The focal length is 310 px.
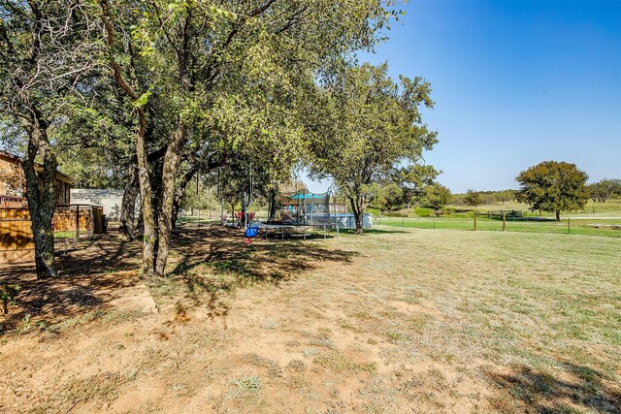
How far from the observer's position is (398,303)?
228 inches

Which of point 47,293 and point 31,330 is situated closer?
point 31,330

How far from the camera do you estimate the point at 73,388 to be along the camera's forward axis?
2936mm

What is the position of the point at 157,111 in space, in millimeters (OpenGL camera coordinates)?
(-4572, 2845, -9375)

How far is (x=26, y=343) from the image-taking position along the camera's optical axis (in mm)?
3609

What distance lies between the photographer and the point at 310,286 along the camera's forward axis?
274 inches

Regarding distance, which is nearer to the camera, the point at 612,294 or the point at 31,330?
the point at 31,330

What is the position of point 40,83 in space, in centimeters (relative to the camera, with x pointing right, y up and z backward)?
(-491, 224, -569)

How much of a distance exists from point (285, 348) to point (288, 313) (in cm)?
127

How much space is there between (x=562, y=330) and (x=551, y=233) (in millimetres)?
21035

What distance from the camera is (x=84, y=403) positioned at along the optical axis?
8.95 feet

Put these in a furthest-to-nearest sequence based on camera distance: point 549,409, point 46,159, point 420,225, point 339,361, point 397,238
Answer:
point 420,225
point 397,238
point 46,159
point 339,361
point 549,409

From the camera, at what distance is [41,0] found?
5957mm

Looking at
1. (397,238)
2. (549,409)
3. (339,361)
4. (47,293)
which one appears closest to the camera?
(549,409)

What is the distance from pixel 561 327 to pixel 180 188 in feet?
58.8

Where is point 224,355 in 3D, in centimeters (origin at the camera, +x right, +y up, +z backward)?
(-101, -174, -368)

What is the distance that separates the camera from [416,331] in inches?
178

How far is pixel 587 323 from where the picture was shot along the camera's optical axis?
16.0ft

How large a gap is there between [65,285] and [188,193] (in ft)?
118

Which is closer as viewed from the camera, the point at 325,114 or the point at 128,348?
the point at 128,348

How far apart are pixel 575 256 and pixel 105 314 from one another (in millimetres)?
14533

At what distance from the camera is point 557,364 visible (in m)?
3.62

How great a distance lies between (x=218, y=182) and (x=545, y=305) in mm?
18495
